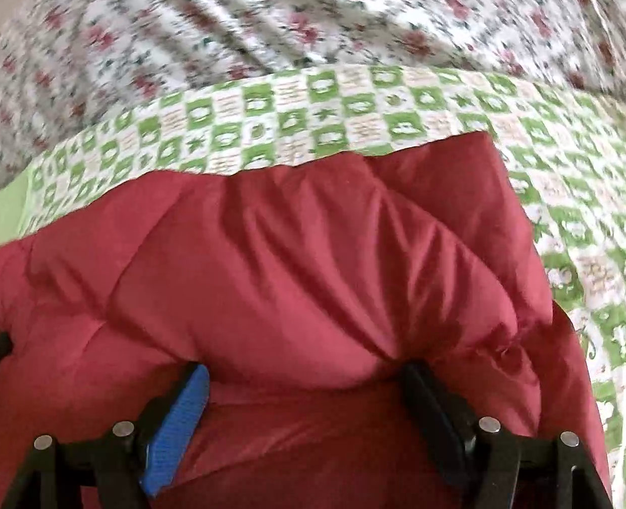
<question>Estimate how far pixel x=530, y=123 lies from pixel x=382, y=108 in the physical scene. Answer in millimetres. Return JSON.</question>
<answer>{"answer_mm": 171}</answer>
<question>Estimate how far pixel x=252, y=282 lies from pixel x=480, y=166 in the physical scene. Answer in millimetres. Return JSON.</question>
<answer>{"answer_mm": 90}</answer>
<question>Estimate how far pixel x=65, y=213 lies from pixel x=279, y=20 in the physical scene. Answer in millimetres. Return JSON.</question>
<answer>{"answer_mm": 383}</answer>
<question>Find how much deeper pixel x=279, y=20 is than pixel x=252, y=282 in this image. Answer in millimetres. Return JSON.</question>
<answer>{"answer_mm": 196}</answer>
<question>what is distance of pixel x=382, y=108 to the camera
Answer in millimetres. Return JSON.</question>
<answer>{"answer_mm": 302}</answer>
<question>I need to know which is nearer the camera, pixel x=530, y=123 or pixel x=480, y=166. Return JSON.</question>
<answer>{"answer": "pixel x=480, y=166"}</answer>
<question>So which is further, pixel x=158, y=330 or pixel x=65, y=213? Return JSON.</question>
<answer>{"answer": "pixel x=65, y=213"}</answer>
